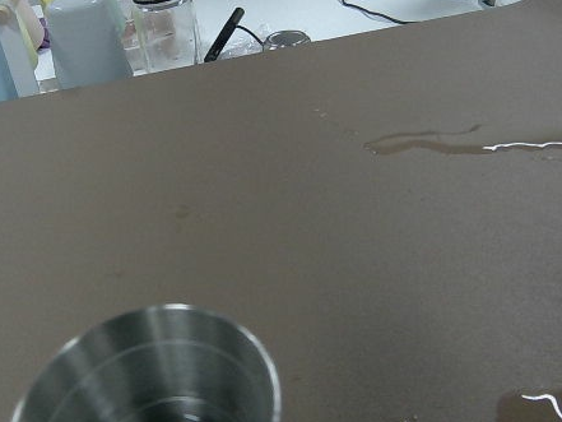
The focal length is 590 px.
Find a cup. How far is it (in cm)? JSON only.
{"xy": [167, 385], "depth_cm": 12.9}
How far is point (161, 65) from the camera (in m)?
0.571
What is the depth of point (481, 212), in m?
0.309
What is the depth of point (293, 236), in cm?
31.4
